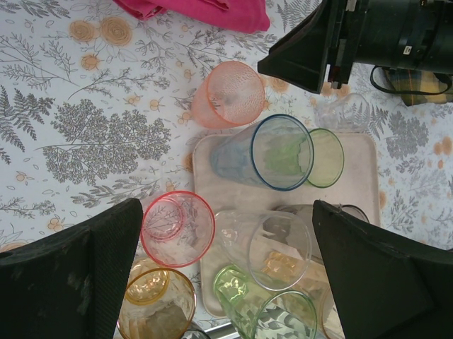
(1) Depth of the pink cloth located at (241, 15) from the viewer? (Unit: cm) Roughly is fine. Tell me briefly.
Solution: The pink cloth sits about 41 cm away.
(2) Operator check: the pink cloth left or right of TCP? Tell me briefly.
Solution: Right, as far as I can tell.
